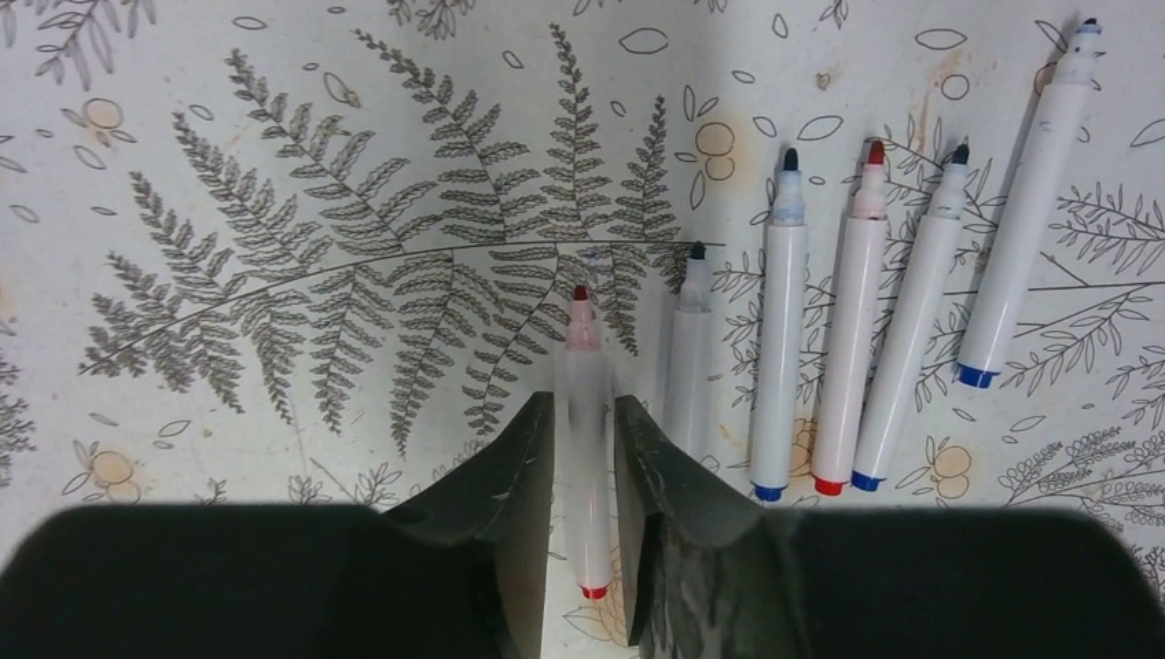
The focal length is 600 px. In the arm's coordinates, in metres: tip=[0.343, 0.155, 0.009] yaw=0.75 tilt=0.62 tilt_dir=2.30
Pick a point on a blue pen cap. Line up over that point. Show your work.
Blue pen cap: at (977, 378)
Going straight down, the gripper lands at: (585, 408)
Error right in the picture ~ 0.098 m
Error up in the picture ~ 0.007 m
Picture right, in the arm's axes = (cos(yaw), sin(yaw)) = (cos(0.75), sin(0.75)) = (0.732, 0.682)
Picture up, in the arm's axes = (-sin(yaw), cos(yaw)) = (-0.682, 0.732)
Move = error right * picture right + error up * picture up = 0.098 * (0.732, 0.682) + 0.007 * (-0.682, 0.732) = (0.067, 0.072) m
Goal = tip + move = (0.343, 0.155) + (0.067, 0.072) = (0.410, 0.227) m
Length of the move = sqrt(0.067**2 + 0.072**2) = 0.098 m
Lined up to begin with (within 0.02 m)? 0.098 >= 0.02, so no
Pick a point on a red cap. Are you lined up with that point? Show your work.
Red cap: at (831, 488)
Going straight down, the gripper lands at: (585, 408)
Error right in the picture ~ 0.065 m
Error up in the picture ~ -0.023 m
Picture right, in the arm's axes = (cos(yaw), sin(yaw)) = (cos(0.75), sin(0.75)) = (0.732, 0.682)
Picture up, in the arm's axes = (-sin(yaw), cos(yaw)) = (-0.682, 0.732)
Move = error right * picture right + error up * picture up = 0.065 * (0.732, 0.682) + (-0.023) * (-0.682, 0.732) = (0.063, 0.027) m
Goal = tip + move = (0.343, 0.155) + (0.063, 0.027) = (0.406, 0.182) m
Length of the move = sqrt(0.063**2 + 0.027**2) = 0.069 m
Lined up (within 0.02 m)? 0.069 >= 0.02, so no
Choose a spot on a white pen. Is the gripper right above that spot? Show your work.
White pen: at (940, 227)
Going straight down, the gripper lands at: (585, 408)
Error right in the picture ~ 0.083 m
Error up in the picture ~ 0.044 m
Picture right, in the arm's axes = (cos(yaw), sin(yaw)) = (cos(0.75), sin(0.75)) = (0.732, 0.682)
Picture up, in the arm's axes = (-sin(yaw), cos(yaw)) = (-0.682, 0.732)
Move = error right * picture right + error up * picture up = 0.083 * (0.732, 0.682) + 0.044 * (-0.682, 0.732) = (0.031, 0.089) m
Goal = tip + move = (0.343, 0.155) + (0.031, 0.089) = (0.374, 0.244) m
Length of the move = sqrt(0.031**2 + 0.089**2) = 0.094 m
Lined up (within 0.02 m)? 0.094 >= 0.02, so no
